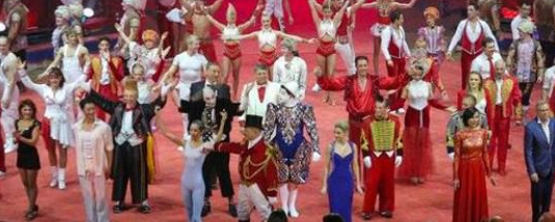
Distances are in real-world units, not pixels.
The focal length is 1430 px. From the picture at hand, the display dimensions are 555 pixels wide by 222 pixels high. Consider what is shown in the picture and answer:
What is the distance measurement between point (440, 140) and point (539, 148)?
13.1ft

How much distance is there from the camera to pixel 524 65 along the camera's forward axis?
1796 centimetres

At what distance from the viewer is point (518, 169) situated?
53.2ft

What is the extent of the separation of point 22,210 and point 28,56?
8539mm

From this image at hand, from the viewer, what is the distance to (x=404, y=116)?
16.9 metres

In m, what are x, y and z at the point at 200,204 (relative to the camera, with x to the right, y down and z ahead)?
(-0.72, 0.87, 13.36)

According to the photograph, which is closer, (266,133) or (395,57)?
(266,133)

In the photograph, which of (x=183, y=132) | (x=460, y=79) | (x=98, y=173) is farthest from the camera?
(x=460, y=79)

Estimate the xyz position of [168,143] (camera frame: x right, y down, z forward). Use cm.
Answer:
(-133, 40, 1750)

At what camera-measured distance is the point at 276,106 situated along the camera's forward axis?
550 inches

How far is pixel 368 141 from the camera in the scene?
1392 centimetres

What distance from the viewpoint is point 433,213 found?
14621 millimetres

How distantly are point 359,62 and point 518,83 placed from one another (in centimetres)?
322

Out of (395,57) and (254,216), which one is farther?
(395,57)

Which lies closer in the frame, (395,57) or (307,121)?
(307,121)

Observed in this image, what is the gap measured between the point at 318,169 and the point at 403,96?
1.53 metres

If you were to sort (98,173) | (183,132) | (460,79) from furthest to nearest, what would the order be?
(460,79)
(183,132)
(98,173)

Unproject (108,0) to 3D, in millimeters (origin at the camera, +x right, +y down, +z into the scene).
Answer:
(-3230, -2110, 27318)

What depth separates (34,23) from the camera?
82.4 ft

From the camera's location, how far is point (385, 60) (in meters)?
20.3

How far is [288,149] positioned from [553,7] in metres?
7.17

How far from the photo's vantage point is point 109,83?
55.1ft

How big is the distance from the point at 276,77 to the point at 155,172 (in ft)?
5.63
